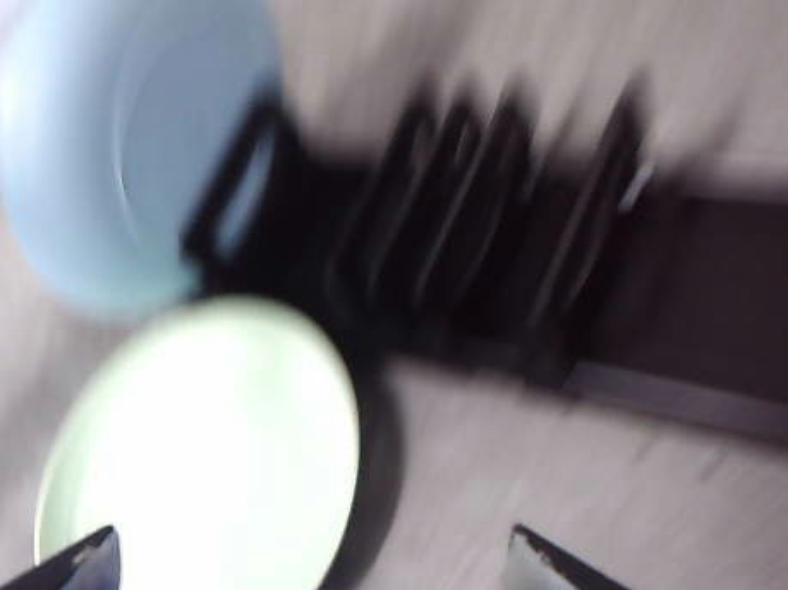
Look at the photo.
In the wrist camera view, aligning the jaws with the rack seen at (509, 246) takes a move of 0.091 meters right and 0.007 meters up.
The green plate seen at (201, 487) lies ahead of the gripper tips, along the gripper axis, by 0.257 meters.
Projected onto the approach axis, the distance from the fingertips to the rack seen at (509, 246) comes to 0.247 meters.
The forward distance from the fingertips along the gripper's axis to the blue plate seen at (124, 134) is 0.233 meters.
